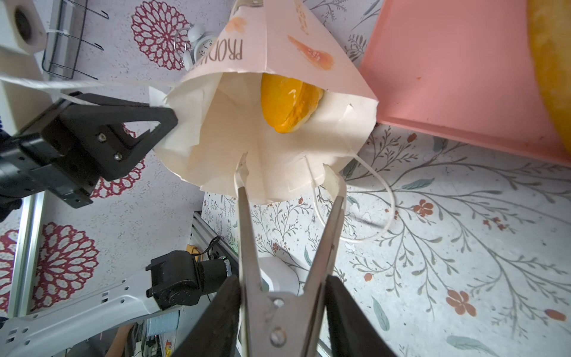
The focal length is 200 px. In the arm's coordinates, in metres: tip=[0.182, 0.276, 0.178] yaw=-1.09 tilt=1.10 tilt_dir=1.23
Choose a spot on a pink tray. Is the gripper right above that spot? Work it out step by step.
Pink tray: pixel (447, 68)
Where the gripper would land: (281, 287)
Gap right in the image ≈ 0.051 m
Gap up in the image ≈ 0.161 m
Image right, in the arm's axes = (cos(yaw), sin(yaw)) = (cos(-1.09), sin(-1.09)) = (0.462, -0.887)
Image up, in the arm's axes = (-sin(yaw), cos(yaw)) = (0.887, 0.462)
Move = gap right × image right + gap up × image up = 0.051 × (0.462, -0.887) + 0.161 × (0.887, 0.462) = (0.166, 0.029) m
Target = tip + move = (0.182, 0.276) + (0.166, 0.029) = (0.348, 0.305) m
Length of the move = √(0.166² + 0.029²) = 0.169 m
Lined up (within 0.02 m)? 0.169 ≥ 0.02, so no
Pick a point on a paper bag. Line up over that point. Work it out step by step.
Paper bag: pixel (272, 39)
Where the gripper would land: (281, 287)
Gap right in the image ≈ -0.027 m
Gap up in the image ≈ 0.164 m
Image right, in the arm's axes = (cos(yaw), sin(yaw)) = (cos(-1.09), sin(-1.09)) = (0.462, -0.887)
Image up, in the arm's axes = (-sin(yaw), cos(yaw)) = (0.887, 0.462)
Move = gap right × image right + gap up × image up = -0.027 × (0.462, -0.887) + 0.164 × (0.887, 0.462) = (0.133, 0.100) m
Target = tip + move = (0.182, 0.276) + (0.133, 0.100) = (0.315, 0.376) m
Length of the move = √(0.133² + 0.100²) = 0.166 m
Already lined up (within 0.02 m)? 0.166 ≥ 0.02, so no
